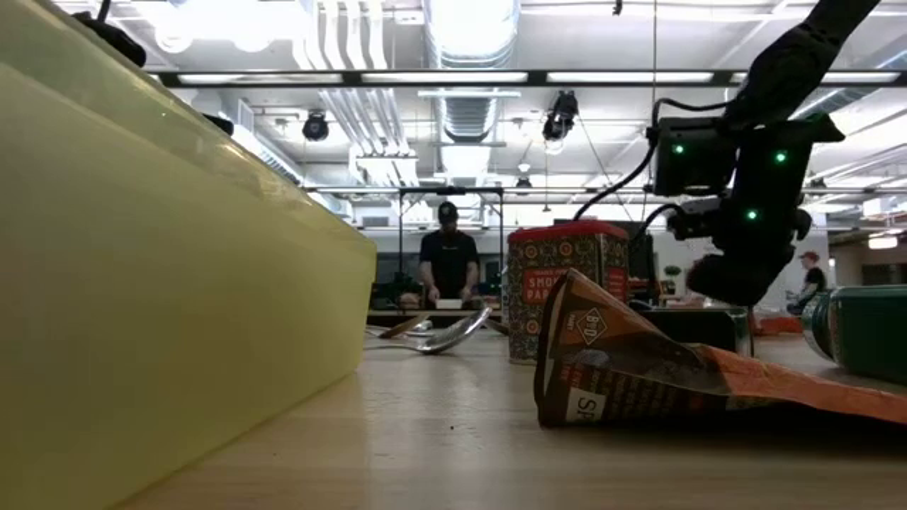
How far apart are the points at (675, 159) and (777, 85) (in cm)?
9.9
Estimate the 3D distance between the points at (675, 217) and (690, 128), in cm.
9.1
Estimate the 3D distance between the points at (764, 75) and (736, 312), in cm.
25.4
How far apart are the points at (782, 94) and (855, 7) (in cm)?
10.4
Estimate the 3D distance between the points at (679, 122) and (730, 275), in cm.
15.6
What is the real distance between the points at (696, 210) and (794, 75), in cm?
14.7
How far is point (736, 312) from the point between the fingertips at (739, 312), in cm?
0.7
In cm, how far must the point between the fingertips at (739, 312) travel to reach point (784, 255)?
7.7
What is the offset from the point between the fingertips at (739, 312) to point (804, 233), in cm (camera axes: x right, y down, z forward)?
4.9, -8.8, -3.3
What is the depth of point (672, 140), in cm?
44.0
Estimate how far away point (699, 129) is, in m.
0.44
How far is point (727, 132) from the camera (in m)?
0.43
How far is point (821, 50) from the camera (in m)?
0.40
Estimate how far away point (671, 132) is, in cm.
44.8
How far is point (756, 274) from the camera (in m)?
0.42
